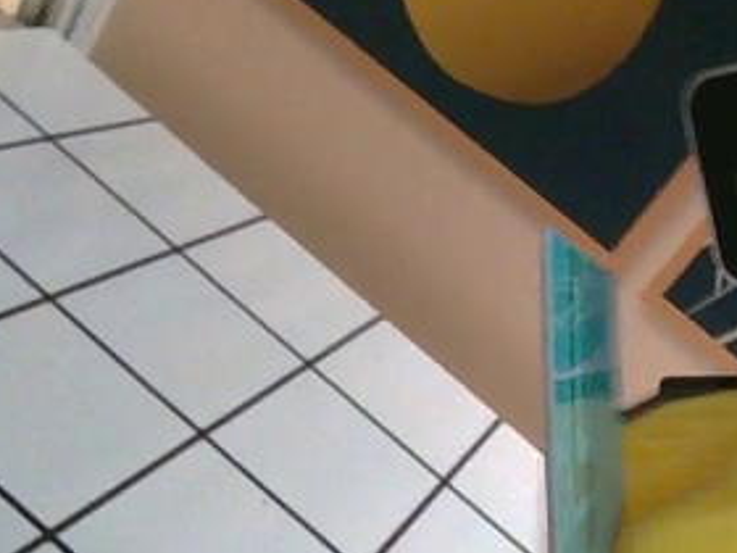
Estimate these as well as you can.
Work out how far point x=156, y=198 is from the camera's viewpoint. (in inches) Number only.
25
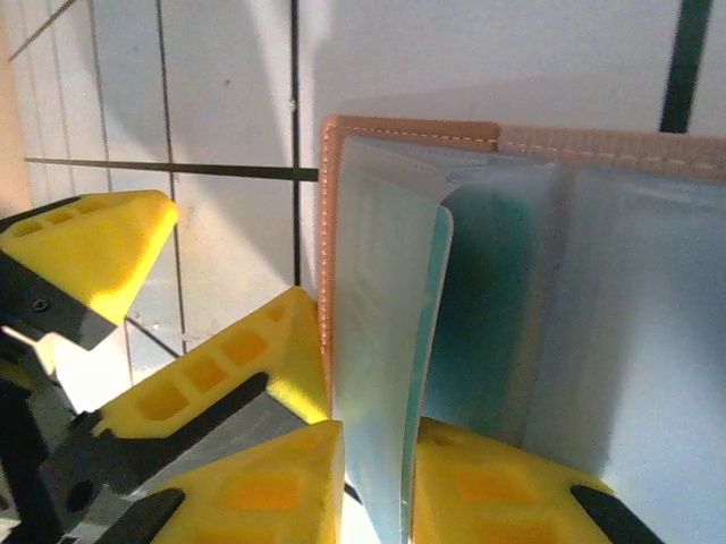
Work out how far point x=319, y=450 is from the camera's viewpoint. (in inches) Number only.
3
